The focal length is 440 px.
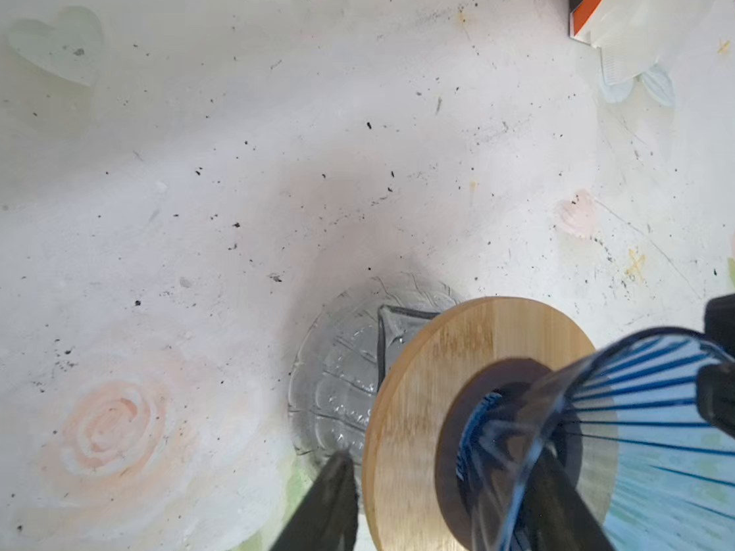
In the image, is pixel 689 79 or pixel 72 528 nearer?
pixel 72 528

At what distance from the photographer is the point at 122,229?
0.220 m

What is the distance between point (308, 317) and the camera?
0.243m

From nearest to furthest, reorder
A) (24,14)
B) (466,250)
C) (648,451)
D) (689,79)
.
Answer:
(648,451)
(24,14)
(466,250)
(689,79)

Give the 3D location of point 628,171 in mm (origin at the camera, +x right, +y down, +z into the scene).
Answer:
(203, -75, 310)

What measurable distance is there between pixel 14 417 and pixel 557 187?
0.990 feet

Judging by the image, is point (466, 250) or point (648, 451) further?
point (466, 250)

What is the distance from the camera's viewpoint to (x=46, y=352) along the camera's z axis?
0.214 meters

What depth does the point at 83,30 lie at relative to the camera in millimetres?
215

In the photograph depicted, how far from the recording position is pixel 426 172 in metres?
0.261

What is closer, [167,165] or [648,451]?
[648,451]

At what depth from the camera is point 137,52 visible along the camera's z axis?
22.0 cm

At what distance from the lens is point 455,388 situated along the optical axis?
0.477ft

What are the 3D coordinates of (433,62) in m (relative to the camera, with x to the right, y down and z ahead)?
(0.042, -0.124, 0.262)

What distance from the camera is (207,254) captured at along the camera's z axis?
0.754ft

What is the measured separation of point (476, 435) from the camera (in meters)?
0.142

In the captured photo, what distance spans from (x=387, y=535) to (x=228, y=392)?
119 mm

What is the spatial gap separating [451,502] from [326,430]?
11.1 cm

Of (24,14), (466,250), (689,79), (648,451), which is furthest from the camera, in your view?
(689,79)

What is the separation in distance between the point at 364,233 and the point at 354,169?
0.112 ft

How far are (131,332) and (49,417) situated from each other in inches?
1.59

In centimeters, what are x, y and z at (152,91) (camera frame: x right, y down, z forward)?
(-9.9, -8.2, 22.2)

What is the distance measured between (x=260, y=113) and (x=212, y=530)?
0.188m
